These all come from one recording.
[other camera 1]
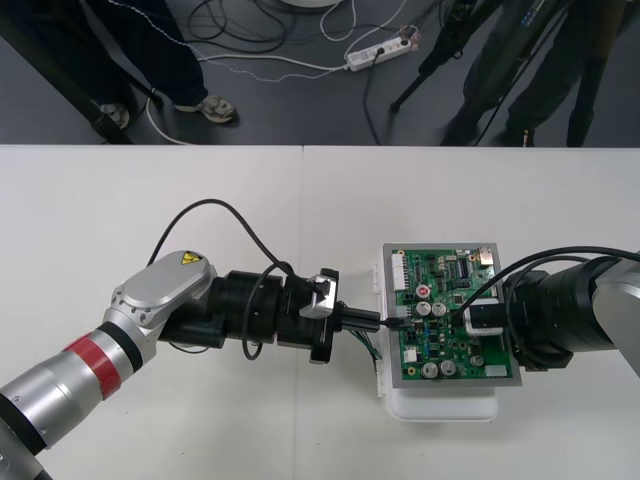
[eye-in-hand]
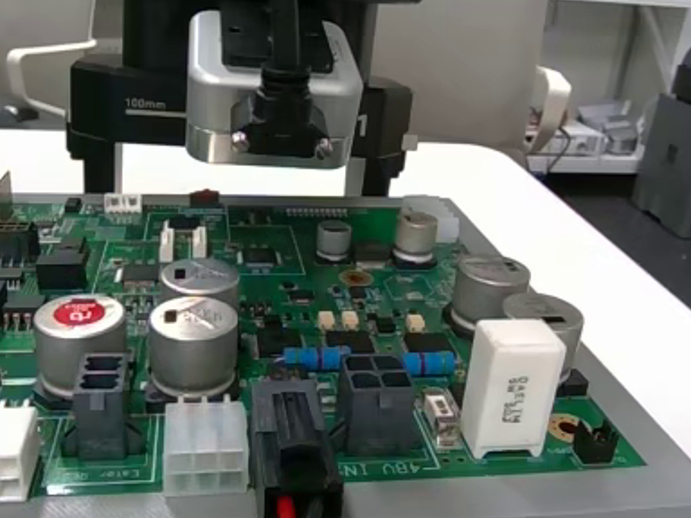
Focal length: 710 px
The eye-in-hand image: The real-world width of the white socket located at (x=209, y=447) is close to 1.4 cm.
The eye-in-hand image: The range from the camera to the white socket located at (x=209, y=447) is 11.7 cm.
